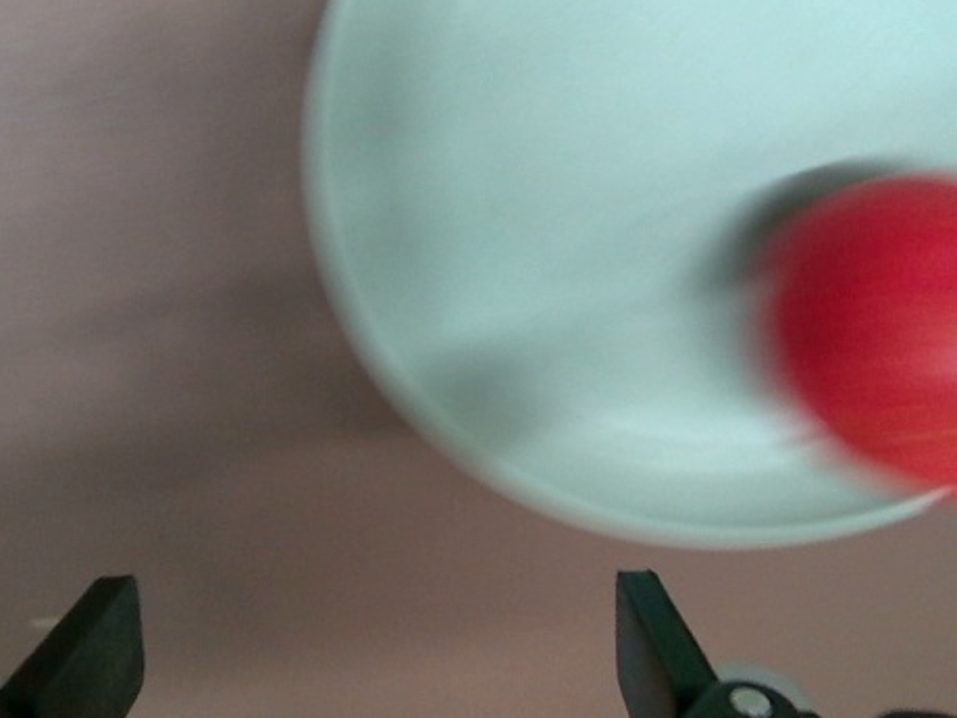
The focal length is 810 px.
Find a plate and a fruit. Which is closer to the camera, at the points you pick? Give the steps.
Plate: pixel (550, 167), depth ≈ 22.4 cm
Fruit: pixel (939, 336), depth ≈ 16.4 cm
Comparison: 16.4 < 22.4
Answer: fruit
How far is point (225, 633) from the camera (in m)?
0.320
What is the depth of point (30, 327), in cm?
27.5
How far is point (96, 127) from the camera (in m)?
0.243
